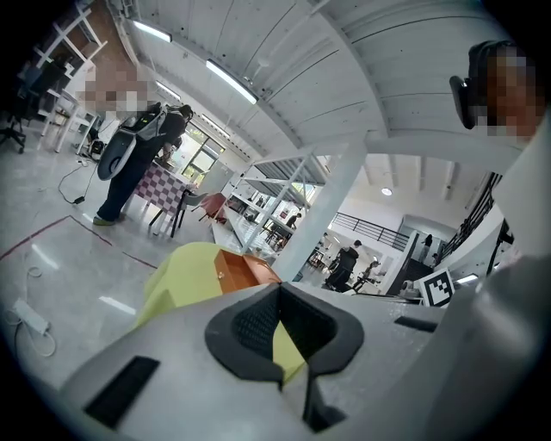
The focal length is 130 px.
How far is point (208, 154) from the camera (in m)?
4.230
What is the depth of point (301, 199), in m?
1.784
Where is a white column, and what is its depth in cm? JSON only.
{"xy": [295, 253], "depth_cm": 148.9}
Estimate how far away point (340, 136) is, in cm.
205.6
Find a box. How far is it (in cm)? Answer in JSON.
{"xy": [238, 271], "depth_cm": 51.1}
